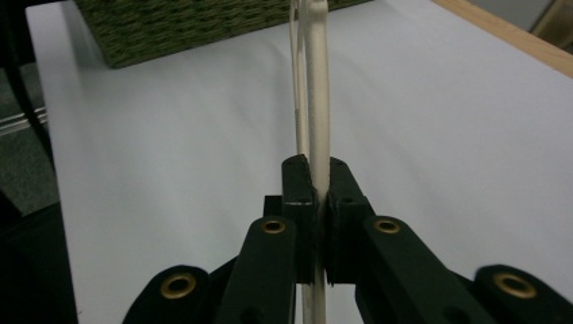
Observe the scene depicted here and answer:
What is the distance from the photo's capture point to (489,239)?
206 millimetres

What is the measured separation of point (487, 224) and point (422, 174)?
0.185 feet

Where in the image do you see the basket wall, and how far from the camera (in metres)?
(204, 27), 0.324 metres

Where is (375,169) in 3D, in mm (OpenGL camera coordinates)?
(73, -6, -240)

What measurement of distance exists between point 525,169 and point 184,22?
35.0cm

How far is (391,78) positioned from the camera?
0.31m

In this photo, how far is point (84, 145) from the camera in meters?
0.25

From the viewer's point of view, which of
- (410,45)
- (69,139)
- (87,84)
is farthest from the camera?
(410,45)

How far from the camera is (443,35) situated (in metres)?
0.37

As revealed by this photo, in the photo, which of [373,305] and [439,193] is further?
[439,193]

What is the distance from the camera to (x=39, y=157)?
1.06 meters

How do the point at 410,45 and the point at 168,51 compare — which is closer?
the point at 168,51

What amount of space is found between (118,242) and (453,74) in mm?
354

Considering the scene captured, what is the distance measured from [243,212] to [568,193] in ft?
0.83

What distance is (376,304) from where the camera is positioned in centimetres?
6.6

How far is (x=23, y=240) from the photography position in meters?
0.31

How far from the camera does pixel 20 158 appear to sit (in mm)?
1058

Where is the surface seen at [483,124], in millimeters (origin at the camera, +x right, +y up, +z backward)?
(185, 35, -274)
